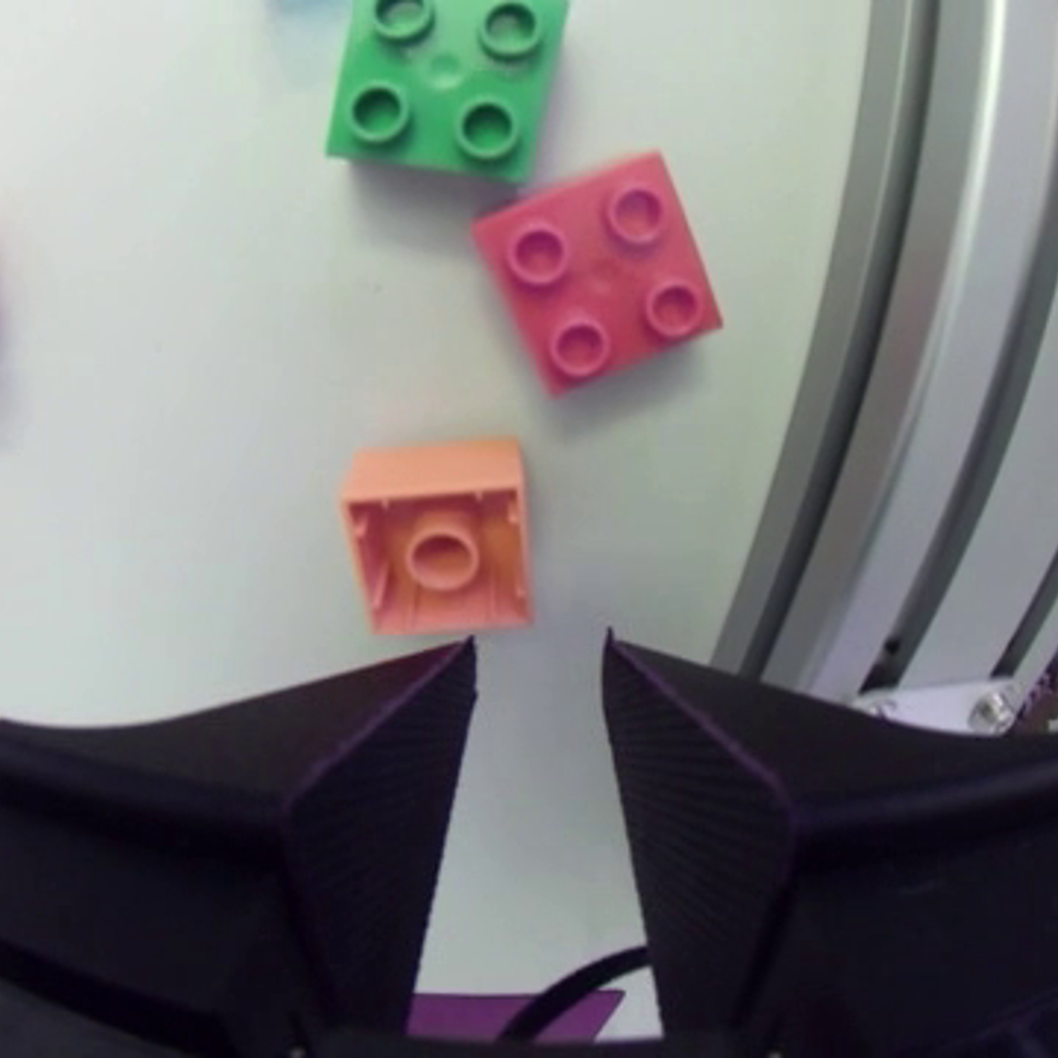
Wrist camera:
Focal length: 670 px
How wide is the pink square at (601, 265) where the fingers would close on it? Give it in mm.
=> ~31mm
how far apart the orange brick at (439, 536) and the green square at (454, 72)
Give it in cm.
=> ~7.9cm
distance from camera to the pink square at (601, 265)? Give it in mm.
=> ~98mm
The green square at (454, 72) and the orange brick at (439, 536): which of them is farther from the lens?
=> The orange brick
